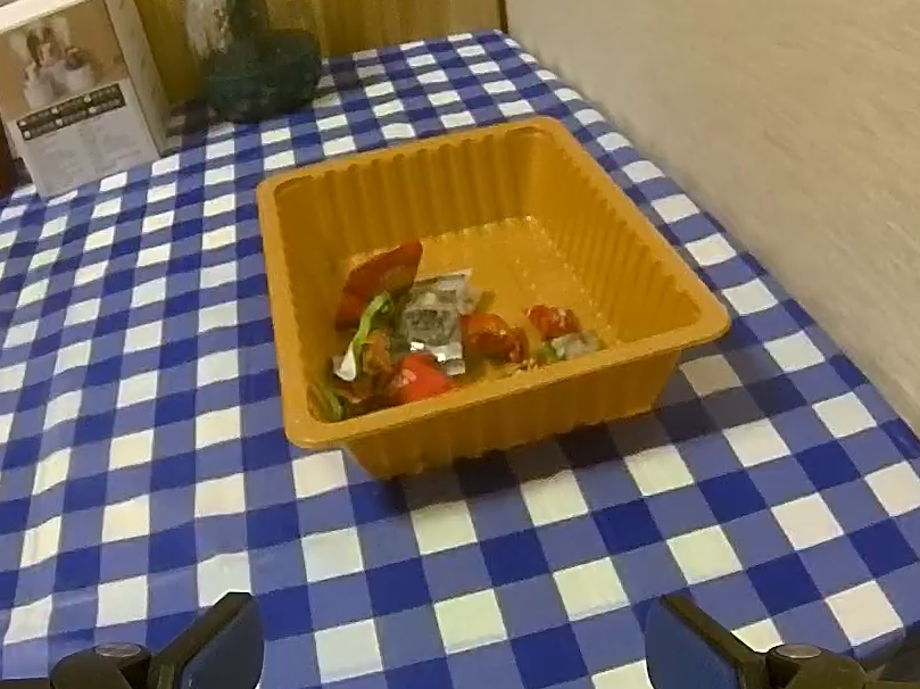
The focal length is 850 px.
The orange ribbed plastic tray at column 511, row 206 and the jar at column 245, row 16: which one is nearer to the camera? I'd say the orange ribbed plastic tray.
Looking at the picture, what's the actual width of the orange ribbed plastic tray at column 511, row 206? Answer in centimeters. My estimate is 21.3 cm.
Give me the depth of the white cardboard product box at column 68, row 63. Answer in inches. Depth: 26.7 in.
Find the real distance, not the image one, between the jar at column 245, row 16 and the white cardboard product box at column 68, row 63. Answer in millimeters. 172 mm or so.
